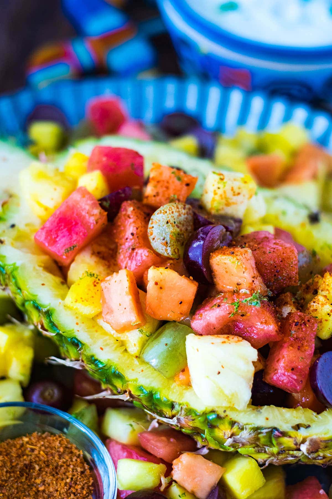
the mango cube at column 85, row 295 depth from viewpoint: 0.263 m
viewer distance to the purple grape at column 204, row 250: 0.257 m
d(the purple grape at column 204, row 250, the watermelon cube at column 238, row 318): 0.027 m
straight-line distance point column 263, row 322 to the mango cube at column 85, row 295: 0.066 m
depth at the watermelon cube at column 238, row 318: 0.251 m
